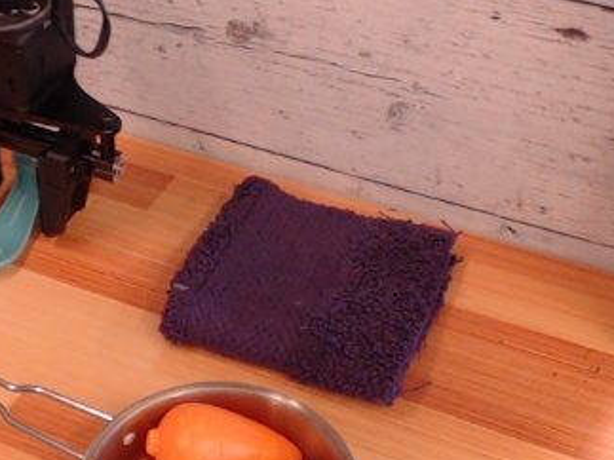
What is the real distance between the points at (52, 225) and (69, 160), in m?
0.042
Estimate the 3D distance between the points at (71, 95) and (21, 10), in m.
0.051
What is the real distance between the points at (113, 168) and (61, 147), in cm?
2.4
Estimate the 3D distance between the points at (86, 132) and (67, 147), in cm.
1.2
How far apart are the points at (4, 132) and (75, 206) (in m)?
0.050
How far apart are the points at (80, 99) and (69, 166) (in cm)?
2.9
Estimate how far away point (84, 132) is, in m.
0.500
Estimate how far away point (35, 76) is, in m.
0.485
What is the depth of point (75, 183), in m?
0.509
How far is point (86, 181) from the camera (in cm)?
53.2
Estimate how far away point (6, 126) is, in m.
0.512
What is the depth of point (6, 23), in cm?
45.3
